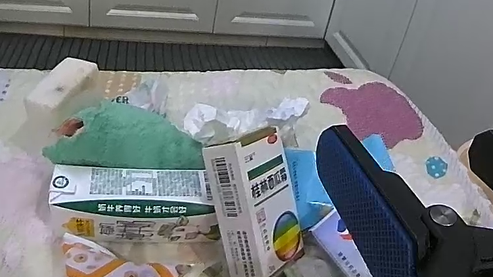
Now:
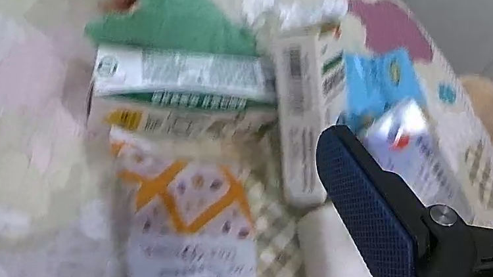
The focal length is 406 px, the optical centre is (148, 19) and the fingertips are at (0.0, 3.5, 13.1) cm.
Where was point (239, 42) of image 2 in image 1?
[189, 154]
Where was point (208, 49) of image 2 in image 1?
[155, 163]
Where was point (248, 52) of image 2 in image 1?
[196, 162]
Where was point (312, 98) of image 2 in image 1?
[241, 203]
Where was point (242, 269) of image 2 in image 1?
out of view
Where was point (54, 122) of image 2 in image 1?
[27, 228]
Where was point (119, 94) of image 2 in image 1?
[68, 206]
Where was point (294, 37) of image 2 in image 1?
[218, 148]
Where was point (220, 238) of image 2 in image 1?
out of view
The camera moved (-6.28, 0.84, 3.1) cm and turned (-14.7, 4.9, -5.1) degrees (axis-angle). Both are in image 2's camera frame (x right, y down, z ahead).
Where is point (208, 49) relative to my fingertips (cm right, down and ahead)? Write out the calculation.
Match in image 1: (155, 163)
Lens distortion: small
Corrected for the turn = (155, 163) rotated by (14.7, -4.9, 5.1) degrees = (113, 52)
Disparity in x = 113 − 208 = -95 px
Pixels from centre = 113 − 148 = -35 px
Depth = (focal length × move right − pixels from centre × move ahead) ÷ disparity = (406 × (-6.28) − (-35) × 3.1) ÷ (-95) = (-2549.68 − (-108.5)) ÷ (-95) = -2441.18 ÷ (-95) = 25.7 cm
Right of the camera = (x − centre x) × depth ÷ focal length = (208 − 148) × 25.7 ÷ 406 = 3.8 cm
Down from the camera = (y − centre y) × depth ÷ focal length = (49 − 19) × 25.7 ÷ 406 = 1.9 cm
Offset = (right, down, depth) − fingertips = (3.8, 1.9, 25.7) − (0.0, 3.5, 13.1) = (3.8, -1.6, 12.6) cm
Between the fingers? no
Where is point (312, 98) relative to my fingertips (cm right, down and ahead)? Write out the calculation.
Match in image 1: (241, 203)
Lens distortion: significant, but it mostly cancels in the depth
Corrected for the turn = (241, 203) rotated by (14.7, -4.9, 5.1) degrees = (188, 92)
Disparity in x = 188 − 312 = -124 px
Pixels from centre = 188 − 148 = 40 px
Depth = (focal length × move right − pixels from centre × move ahead) ÷ disparity = (406 × (-6.28) − 40 × 3.1) ÷ (-124) = (-2549.68 − 124) ÷ (-124) = -2673.68 ÷ (-124) = 21.6 cm
Right of the camera ≈ 9.4 cm
Down from the camera ≈ 4.5 cm
Offset = (right, down, depth) − fingertips = (9.4, 4.5, 21.6) − (0.0, 3.5, 13.1) = (9.4, 1.0, 8.5) cm
Between the fingers? no
